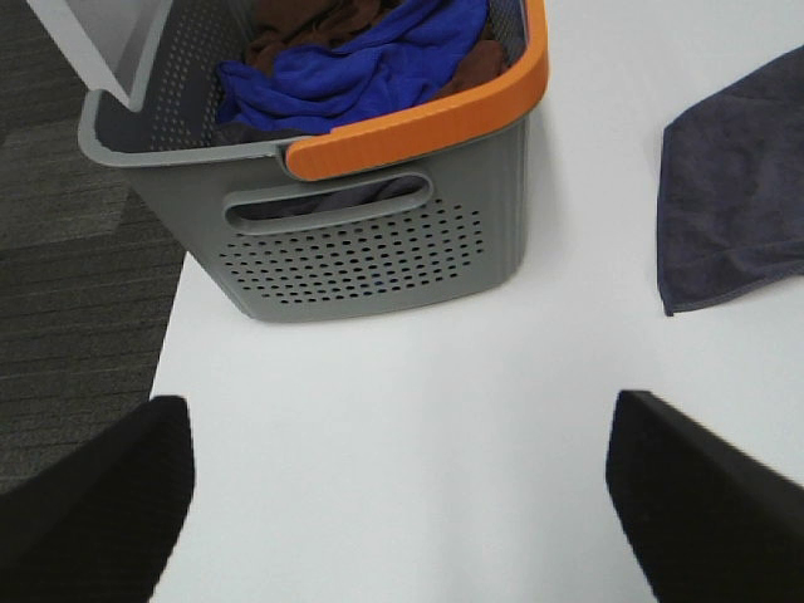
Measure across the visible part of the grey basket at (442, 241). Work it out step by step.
Real span ~ 29.8 cm
Edges: (93, 90), (513, 271)
Span in the image = sqrt((513 - 93)**2 + (271 - 90)**2) = 457 px
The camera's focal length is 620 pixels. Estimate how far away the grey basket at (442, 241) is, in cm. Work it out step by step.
Depth = focal length * real span / span in the image = 620 * 29.8 / 457 = 40.4 cm
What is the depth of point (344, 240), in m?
0.39
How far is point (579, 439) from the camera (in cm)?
39.3
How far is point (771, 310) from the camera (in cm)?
41.8
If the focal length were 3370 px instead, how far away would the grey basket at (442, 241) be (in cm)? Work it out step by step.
Depth = focal length * real span / span in the image = 3370 * 29.8 / 457 = 219.8 cm
